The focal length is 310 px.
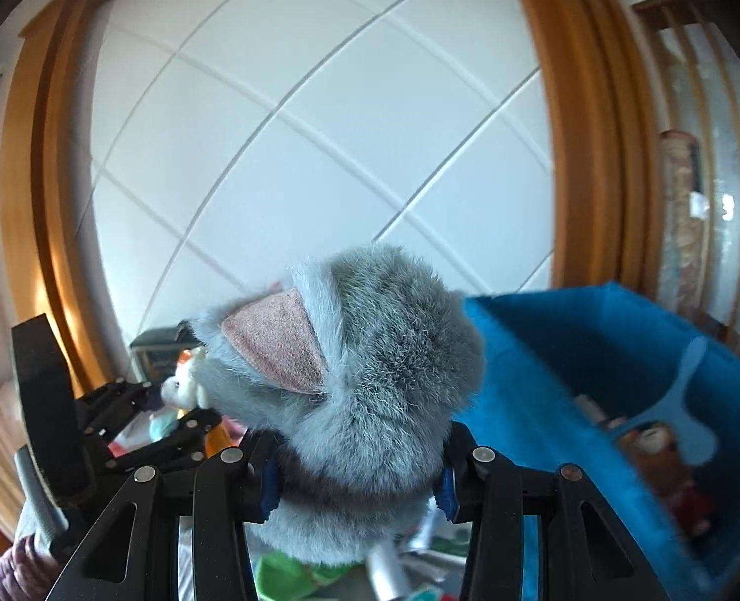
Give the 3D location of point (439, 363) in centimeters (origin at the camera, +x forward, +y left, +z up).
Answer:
(9.8, -2.3, -2.1)

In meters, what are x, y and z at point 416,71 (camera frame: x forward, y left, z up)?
(0.641, -0.130, 0.612)

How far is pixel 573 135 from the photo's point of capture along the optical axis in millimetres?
607

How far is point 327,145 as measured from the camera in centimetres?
69.5

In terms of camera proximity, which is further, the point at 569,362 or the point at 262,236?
the point at 262,236

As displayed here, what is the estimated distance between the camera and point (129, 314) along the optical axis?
2.547 feet

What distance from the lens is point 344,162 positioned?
714 millimetres

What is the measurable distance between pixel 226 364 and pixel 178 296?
2.789ft

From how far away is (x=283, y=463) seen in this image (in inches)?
3.64

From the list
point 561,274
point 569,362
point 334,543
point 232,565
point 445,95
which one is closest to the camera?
point 232,565

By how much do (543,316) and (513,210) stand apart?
1.238ft

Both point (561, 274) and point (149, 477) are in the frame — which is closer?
point (149, 477)

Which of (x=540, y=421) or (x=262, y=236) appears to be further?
(x=262, y=236)

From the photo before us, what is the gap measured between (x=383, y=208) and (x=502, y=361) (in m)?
0.533

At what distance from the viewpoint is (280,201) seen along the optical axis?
28.76 inches

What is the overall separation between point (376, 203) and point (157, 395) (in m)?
0.681

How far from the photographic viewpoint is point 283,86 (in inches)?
24.76

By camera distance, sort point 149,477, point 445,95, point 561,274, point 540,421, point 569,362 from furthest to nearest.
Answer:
point 561,274
point 445,95
point 569,362
point 540,421
point 149,477

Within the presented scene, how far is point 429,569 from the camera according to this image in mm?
298

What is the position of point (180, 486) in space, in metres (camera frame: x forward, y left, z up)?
(0.064, 0.054, -0.053)

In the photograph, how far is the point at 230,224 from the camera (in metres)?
0.735

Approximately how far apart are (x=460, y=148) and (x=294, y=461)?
824 mm

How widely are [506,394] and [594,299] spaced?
0.435 m
